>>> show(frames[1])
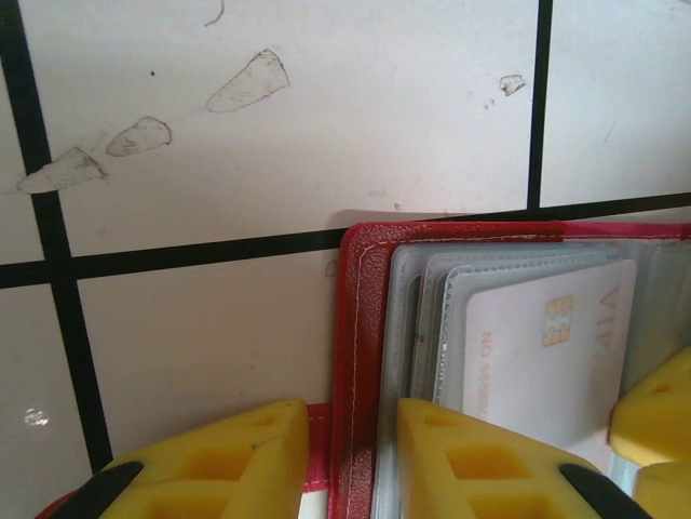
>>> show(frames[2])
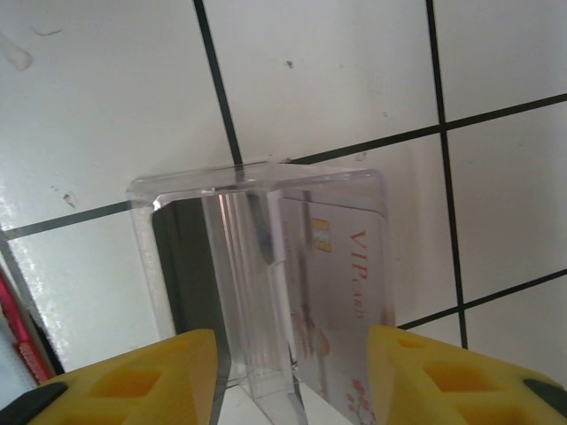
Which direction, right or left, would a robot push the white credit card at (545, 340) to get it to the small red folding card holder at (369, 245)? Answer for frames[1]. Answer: Left.
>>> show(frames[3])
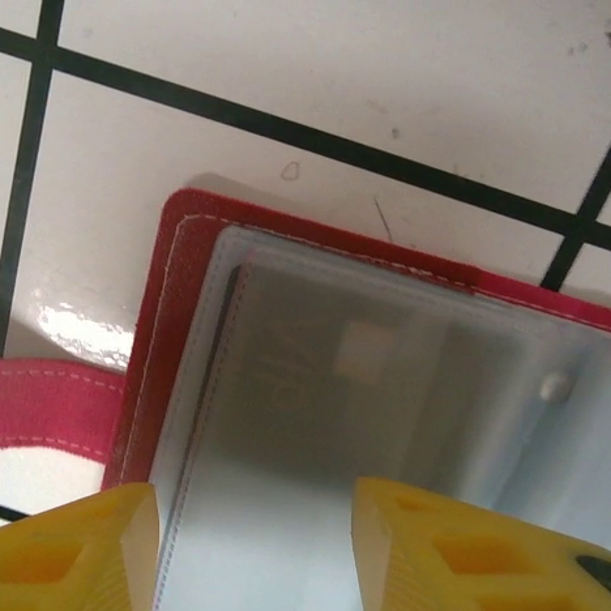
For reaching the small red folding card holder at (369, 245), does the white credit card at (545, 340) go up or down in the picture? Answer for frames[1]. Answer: Up.
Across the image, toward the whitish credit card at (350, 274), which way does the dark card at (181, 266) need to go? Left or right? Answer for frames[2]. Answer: Right.
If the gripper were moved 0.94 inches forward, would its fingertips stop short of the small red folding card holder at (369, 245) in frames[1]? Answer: No.
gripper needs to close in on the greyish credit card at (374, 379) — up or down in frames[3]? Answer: Up.
